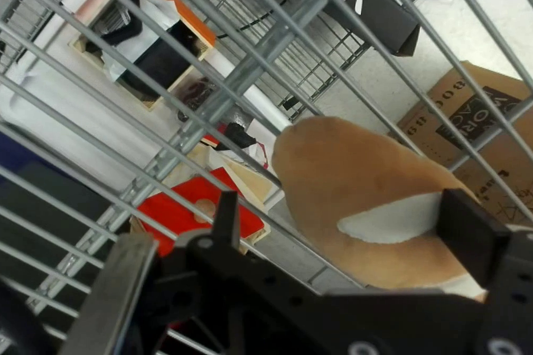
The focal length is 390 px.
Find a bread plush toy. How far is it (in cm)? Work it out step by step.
Location: (362, 186)
Opposite edges: (348, 273), (413, 152)
Apparent size = sqrt((413 - 348)**2 + (273 - 152)**2) = 137 px
Physical size ~ 5.9 cm
Depth = focal length * physical size / apparent size = 390 * 5.9 / 137 = 16.8 cm
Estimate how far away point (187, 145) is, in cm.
18.4
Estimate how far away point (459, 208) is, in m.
0.14
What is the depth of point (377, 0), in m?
0.60
